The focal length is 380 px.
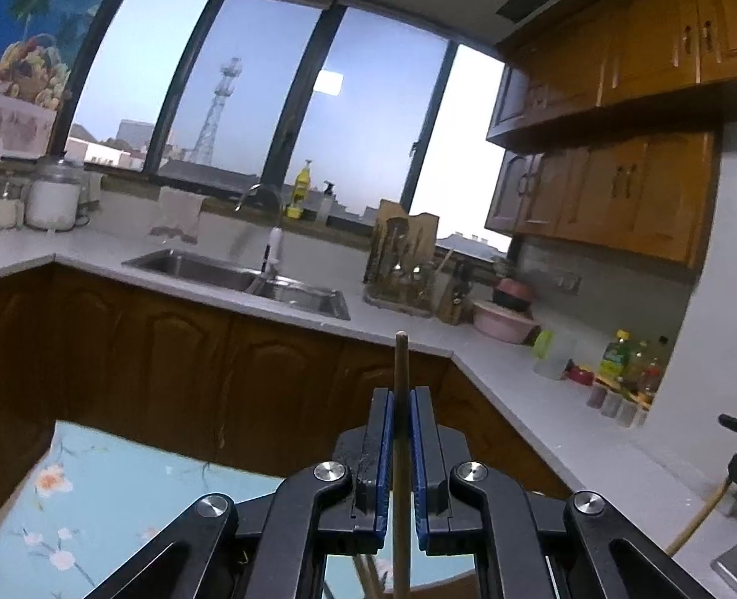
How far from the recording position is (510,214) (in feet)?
5.211

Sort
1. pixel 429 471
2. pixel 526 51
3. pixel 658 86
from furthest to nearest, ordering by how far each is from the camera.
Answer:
pixel 526 51
pixel 658 86
pixel 429 471

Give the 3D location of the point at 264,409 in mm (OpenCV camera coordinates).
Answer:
(-347, 360, 1192)

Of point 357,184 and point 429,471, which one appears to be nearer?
point 429,471

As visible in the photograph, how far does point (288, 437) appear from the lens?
4.019 feet

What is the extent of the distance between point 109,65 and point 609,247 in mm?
2459

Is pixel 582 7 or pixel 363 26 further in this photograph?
pixel 363 26

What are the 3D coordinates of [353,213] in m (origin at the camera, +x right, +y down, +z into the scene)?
(-0.076, -0.410, 1.804)

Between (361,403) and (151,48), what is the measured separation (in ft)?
6.692

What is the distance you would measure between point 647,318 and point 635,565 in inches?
51.96

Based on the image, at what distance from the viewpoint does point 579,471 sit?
58.1 cm

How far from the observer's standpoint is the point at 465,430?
1.030 meters

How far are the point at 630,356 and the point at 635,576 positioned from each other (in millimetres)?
1270

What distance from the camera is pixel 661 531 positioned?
393 millimetres

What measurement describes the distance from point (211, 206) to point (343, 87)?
2.836 ft

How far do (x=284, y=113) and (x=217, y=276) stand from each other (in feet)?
2.895

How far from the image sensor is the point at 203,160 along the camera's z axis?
5.432ft

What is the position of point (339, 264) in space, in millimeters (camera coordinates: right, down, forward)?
(-130, -153, 1673)

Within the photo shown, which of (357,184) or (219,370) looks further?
(357,184)

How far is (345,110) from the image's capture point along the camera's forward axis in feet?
5.658

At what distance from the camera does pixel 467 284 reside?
156.0cm

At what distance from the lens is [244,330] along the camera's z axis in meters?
1.128

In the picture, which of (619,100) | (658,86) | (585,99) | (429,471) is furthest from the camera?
(585,99)
